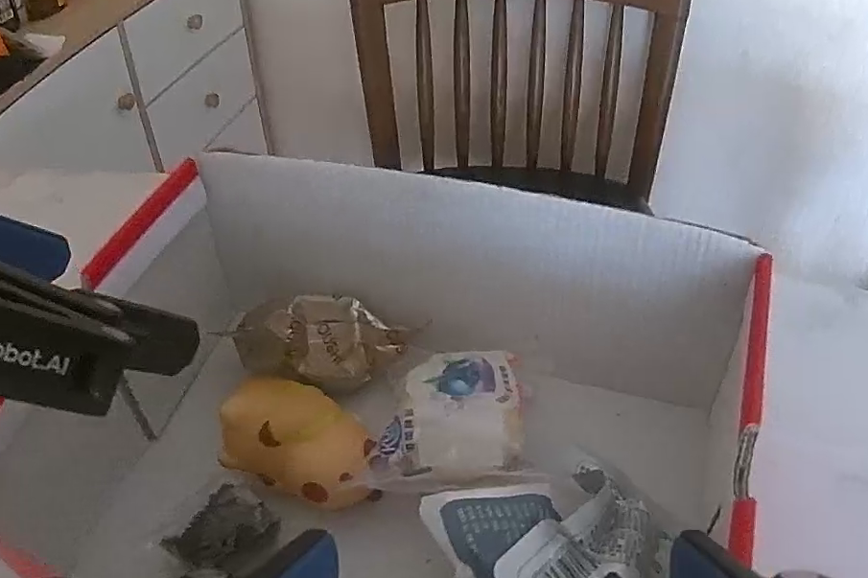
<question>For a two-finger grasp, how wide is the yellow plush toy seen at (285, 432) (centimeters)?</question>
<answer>4.6 centimeters</answer>
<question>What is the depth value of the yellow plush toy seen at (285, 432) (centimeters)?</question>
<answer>28.6 centimeters</answer>
